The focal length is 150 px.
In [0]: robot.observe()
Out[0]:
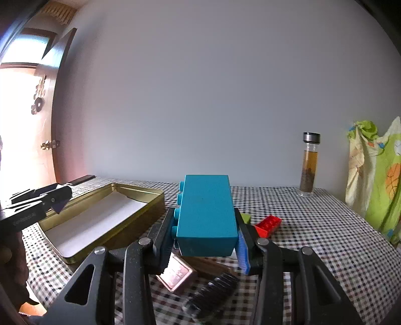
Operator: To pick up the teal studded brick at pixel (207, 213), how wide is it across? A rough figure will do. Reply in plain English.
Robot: The true width of the teal studded brick at pixel (207, 213) is 37 mm.
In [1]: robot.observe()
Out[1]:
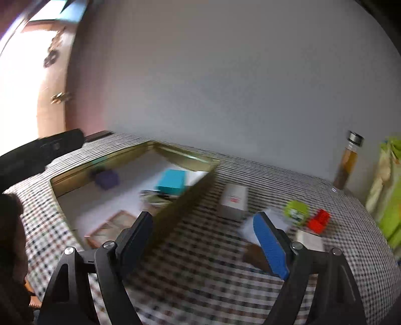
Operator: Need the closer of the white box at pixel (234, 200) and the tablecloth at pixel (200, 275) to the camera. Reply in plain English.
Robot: Comparing the white box at pixel (234, 200) and the tablecloth at pixel (200, 275), the smaller distance from the camera belongs to the tablecloth.
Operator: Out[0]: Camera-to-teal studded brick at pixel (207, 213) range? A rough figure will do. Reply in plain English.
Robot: The photo places the teal studded brick at pixel (207, 213) at a depth of 101 mm.
